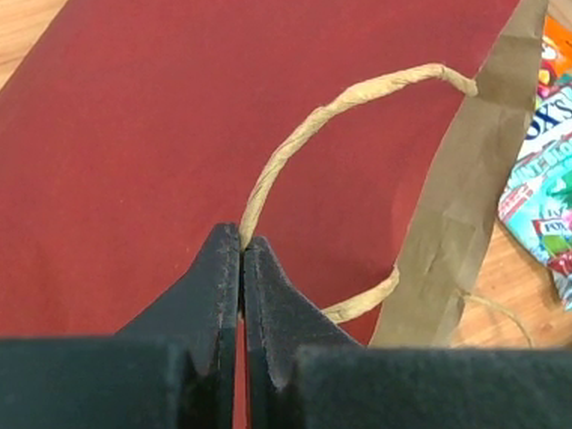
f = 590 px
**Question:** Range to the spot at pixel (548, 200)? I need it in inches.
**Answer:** 18.6 inches

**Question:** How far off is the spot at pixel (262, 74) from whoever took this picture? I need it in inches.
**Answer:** 10.1 inches

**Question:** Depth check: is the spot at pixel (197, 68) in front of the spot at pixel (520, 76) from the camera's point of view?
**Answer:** Yes

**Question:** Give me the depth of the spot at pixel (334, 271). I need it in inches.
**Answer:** 7.4 inches

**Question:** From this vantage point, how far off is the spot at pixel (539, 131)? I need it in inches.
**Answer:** 18.9 inches

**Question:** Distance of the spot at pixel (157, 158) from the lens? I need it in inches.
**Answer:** 9.6 inches

